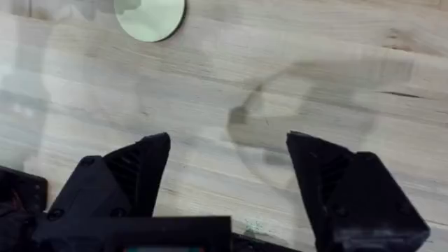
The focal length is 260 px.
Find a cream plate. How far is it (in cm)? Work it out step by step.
Pixel: (151, 16)
Endpoints: (117, 21), (183, 21)
Span in pixels = 183 - 117 = 66 px
Real span ≈ 10.8 cm
Distance = focal length · real span / span in pixels = 260 · 10.8 / 66 = 42.5 cm
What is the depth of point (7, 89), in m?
0.472
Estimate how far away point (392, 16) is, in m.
0.343
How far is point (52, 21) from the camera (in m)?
0.434
